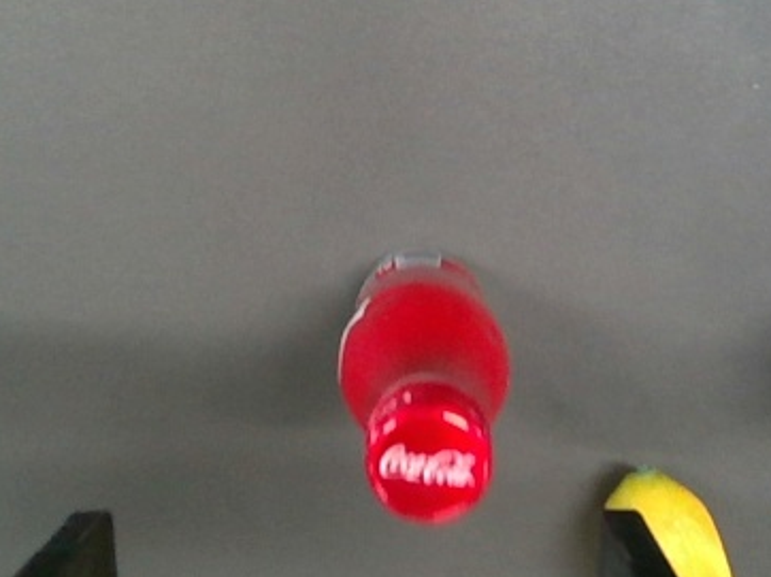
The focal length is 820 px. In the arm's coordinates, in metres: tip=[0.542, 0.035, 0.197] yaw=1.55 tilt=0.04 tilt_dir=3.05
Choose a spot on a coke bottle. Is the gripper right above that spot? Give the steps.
Coke bottle: at (424, 375)
Where the gripper would land: (354, 482)
Gap right in the picture ≈ 0.016 m
Gap up in the picture ≈ 0.018 m
Picture right, in the arm's axes = (cos(yaw), sin(yaw)) = (cos(1.55), sin(1.55)) = (0.021, 1.000)
Picture up, in the arm's axes = (-sin(yaw), cos(yaw)) = (-1.000, 0.021)
Move = gap right * picture right + gap up * picture up = 0.016 * (0.021, 1.000) + 0.018 * (-1.000, 0.021) = (-0.018, 0.016) m
New position = tip + move = (0.542, 0.035) + (-0.018, 0.016) = (0.524, 0.051) m
Distance to move = sqrt((-0.018)^2 + 0.016^2) = 0.024 m
Lined up (within 0.02 m)? 0.024 >= 0.02, so no
